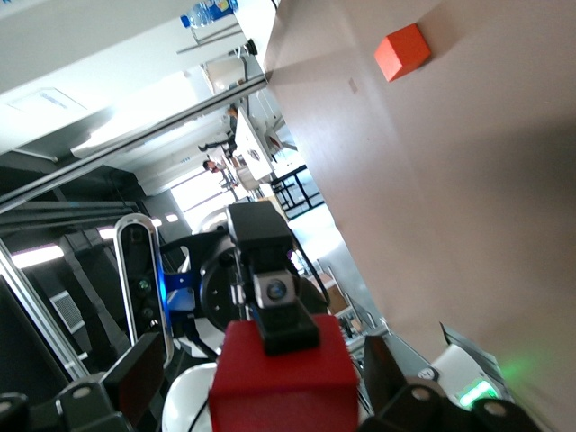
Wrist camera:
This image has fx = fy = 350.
- Is the fingertip distance to the red block seen at x=283, y=378 shorter than 1.2 cm?
- No
